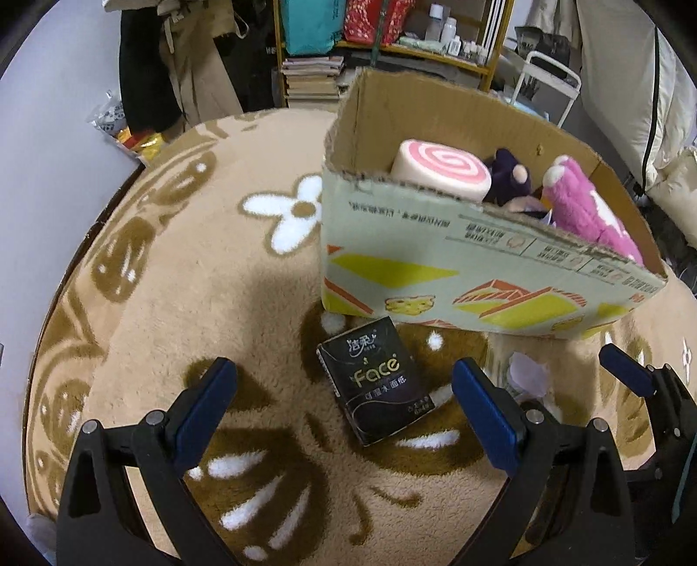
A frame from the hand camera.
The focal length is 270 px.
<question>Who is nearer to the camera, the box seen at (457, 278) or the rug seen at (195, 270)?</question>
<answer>box</answer>
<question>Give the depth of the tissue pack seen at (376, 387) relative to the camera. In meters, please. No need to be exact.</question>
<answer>0.14</answer>
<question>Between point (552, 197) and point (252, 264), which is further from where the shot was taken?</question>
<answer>point (252, 264)</answer>
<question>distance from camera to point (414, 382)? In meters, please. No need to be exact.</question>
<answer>0.14</answer>
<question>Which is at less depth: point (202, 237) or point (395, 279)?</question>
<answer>point (395, 279)</answer>
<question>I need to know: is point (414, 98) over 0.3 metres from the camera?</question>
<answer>No</answer>
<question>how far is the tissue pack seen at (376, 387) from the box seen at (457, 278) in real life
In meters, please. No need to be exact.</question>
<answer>0.07</answer>
